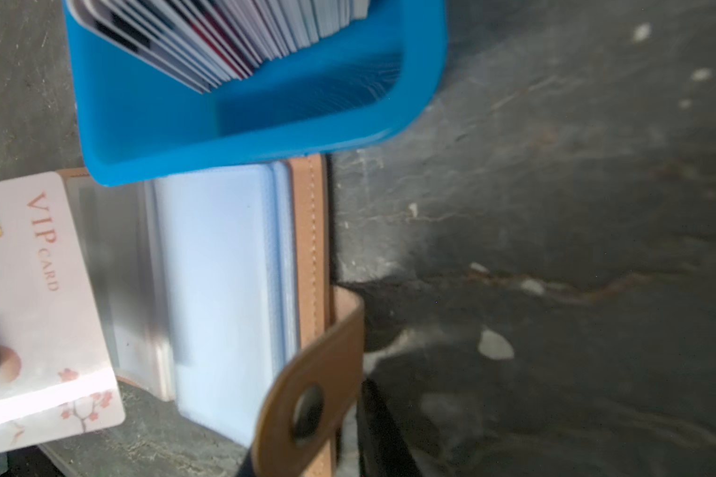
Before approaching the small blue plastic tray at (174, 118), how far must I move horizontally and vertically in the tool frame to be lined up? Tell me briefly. Move 5.3 centimeters left and 6.8 centimeters up.
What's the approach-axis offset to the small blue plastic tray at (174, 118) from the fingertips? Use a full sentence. Ignoring sideways offset, the small blue plastic tray at (174, 118) is ahead of the fingertips along the approach axis by 4.4 centimeters.
